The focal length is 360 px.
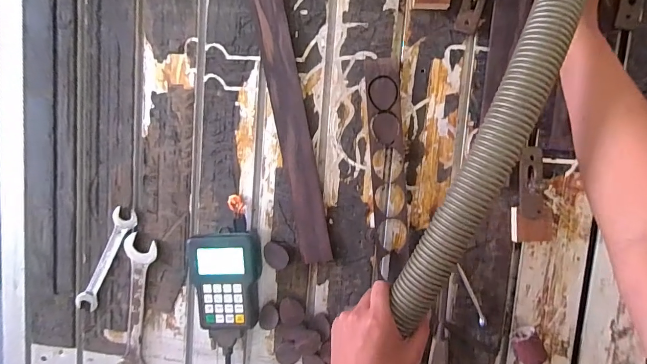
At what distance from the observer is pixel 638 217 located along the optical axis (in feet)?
0.958

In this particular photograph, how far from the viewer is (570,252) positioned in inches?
19.61

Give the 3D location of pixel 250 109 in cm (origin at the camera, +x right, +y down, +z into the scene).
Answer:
(-11.1, -11.2, 56.4)

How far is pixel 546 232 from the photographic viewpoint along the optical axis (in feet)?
1.586

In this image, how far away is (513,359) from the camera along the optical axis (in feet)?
1.708

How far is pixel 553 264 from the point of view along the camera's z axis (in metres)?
0.505

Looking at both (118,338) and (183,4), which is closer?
(183,4)

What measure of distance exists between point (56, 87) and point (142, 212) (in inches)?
9.72

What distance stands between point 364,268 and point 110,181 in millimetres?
438

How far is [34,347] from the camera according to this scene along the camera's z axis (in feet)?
2.122

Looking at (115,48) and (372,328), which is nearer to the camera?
(372,328)

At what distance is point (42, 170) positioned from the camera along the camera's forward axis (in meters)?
0.621

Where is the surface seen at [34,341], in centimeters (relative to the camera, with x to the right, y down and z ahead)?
(-50.3, 27.8, 64.2)

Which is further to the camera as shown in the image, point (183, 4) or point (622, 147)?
point (183, 4)

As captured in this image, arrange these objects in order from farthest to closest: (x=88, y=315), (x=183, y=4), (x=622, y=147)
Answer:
1. (x=88, y=315)
2. (x=183, y=4)
3. (x=622, y=147)

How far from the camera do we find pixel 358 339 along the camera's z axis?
342mm

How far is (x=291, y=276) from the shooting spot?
1.848 ft

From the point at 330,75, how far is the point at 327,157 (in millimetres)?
123

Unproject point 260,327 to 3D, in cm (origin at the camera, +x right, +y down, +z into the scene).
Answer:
(-10.2, 23.8, 58.2)

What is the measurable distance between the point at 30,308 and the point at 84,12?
0.512m

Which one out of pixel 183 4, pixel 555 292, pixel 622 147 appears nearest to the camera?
pixel 622 147

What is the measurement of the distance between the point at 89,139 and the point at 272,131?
1.022 ft

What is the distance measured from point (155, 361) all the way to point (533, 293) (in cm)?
62.7
